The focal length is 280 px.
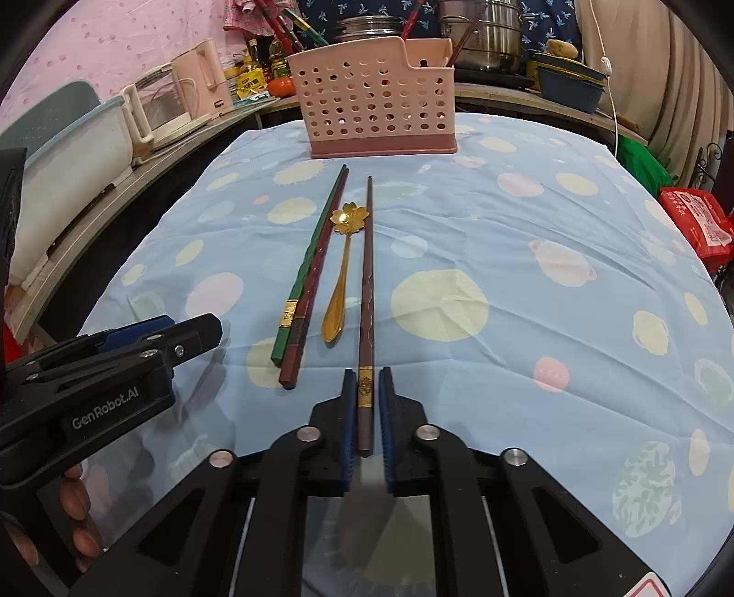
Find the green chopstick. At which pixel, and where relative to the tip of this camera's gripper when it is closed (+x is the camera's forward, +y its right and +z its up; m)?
(301,278), offset (0.044, -0.043, 0.055)

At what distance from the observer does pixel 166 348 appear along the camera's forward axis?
9.7cm

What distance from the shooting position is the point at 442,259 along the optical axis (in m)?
0.17

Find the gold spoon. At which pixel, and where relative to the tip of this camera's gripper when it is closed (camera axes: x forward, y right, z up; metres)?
(342,271), offset (0.049, -0.018, 0.060)

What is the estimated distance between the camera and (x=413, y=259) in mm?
176

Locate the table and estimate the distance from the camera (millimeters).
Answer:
[528,257], 164 millimeters

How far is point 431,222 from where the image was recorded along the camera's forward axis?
198mm

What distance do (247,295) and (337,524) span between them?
0.15 metres

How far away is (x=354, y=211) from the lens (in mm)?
205

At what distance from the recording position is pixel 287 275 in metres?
0.18

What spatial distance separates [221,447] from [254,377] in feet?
0.14

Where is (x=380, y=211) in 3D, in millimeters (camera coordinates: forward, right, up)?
(217, 9, 77)

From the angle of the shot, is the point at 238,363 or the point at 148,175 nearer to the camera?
the point at 238,363

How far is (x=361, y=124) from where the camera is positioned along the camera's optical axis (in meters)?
0.28

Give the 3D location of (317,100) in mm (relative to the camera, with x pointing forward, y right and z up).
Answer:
(264, -60, 243)

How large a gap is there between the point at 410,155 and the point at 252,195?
184mm

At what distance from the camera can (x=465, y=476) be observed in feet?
0.19

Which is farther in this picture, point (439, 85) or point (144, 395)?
point (439, 85)

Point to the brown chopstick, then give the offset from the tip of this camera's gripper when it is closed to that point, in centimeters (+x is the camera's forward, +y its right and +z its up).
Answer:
(367, 285), offset (3.5, -0.2, 5.0)

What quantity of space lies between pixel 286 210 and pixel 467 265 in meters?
0.17

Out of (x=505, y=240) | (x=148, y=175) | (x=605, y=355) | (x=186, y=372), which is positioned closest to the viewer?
(x=605, y=355)

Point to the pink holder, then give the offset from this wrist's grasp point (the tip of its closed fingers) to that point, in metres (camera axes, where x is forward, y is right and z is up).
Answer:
(374, 99), offset (0.121, 0.005, 0.266)
